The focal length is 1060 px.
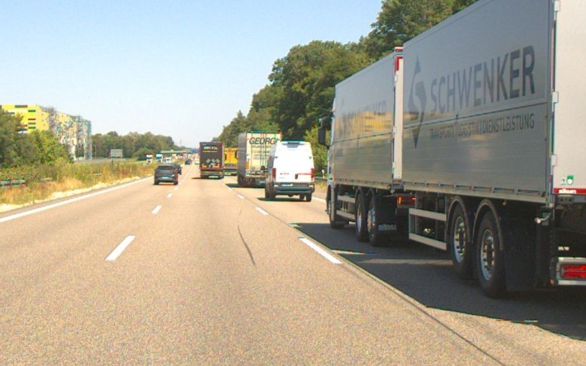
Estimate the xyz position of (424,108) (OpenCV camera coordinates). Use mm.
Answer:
(2009, -1090, 16411)

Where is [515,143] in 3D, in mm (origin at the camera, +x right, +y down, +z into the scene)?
(2460, -420, 11934)

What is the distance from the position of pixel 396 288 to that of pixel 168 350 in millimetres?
5471

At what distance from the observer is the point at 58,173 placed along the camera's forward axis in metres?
57.6

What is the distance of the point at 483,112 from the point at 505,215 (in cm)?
142

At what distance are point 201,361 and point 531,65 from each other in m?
5.20

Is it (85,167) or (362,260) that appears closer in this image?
(362,260)

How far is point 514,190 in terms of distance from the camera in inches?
480

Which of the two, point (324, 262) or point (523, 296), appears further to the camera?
point (324, 262)

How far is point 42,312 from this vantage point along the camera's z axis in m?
11.0

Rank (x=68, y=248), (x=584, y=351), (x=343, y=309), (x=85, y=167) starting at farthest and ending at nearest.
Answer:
(x=85, y=167) → (x=68, y=248) → (x=343, y=309) → (x=584, y=351)

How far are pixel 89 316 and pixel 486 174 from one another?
5.28 metres

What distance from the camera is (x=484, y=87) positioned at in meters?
13.5

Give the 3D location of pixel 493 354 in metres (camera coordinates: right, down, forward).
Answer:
(1.67, 1.37, 9.04)

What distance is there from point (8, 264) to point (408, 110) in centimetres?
698

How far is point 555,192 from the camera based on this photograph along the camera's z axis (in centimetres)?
1086

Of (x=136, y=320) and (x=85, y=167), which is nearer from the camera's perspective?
(x=136, y=320)

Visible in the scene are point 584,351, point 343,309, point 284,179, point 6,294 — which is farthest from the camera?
point 284,179

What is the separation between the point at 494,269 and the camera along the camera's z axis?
1321 cm

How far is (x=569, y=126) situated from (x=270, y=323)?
11.2 feet

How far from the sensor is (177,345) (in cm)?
927

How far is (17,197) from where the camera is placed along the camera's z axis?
134 feet

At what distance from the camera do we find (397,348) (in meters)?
9.20
